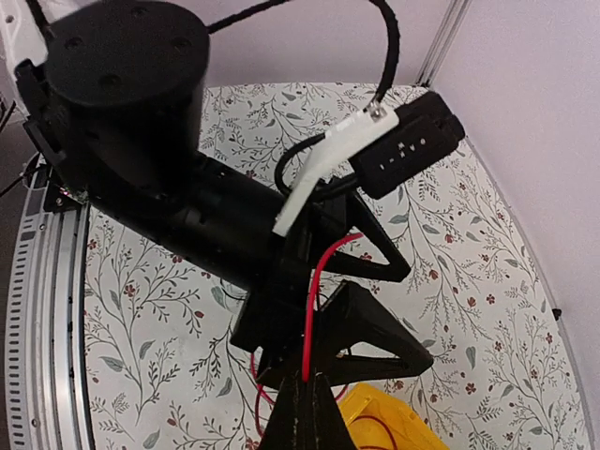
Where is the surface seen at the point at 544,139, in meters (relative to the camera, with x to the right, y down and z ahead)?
(0.435, -0.149, 0.445)

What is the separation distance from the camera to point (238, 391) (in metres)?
0.316

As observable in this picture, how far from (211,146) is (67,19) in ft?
1.380

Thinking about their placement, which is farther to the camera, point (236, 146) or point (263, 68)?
point (263, 68)

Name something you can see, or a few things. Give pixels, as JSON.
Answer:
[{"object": "red cable", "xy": [314, 292]}]

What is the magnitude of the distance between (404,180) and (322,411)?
97 millimetres

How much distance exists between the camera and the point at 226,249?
148 millimetres

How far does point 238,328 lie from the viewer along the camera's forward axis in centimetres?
14.1

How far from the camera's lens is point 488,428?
1.040 feet

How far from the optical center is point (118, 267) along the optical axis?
14.36 inches

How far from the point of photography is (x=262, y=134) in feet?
1.695

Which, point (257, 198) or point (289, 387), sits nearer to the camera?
point (289, 387)

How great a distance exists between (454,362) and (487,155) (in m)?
0.446

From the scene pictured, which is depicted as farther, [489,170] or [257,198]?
[489,170]

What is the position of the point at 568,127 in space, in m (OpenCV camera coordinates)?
(0.448, -0.159, 0.389)

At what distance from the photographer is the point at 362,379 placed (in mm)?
150

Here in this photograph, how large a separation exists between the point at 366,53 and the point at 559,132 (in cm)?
44.3

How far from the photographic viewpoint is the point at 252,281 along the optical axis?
0.506 feet
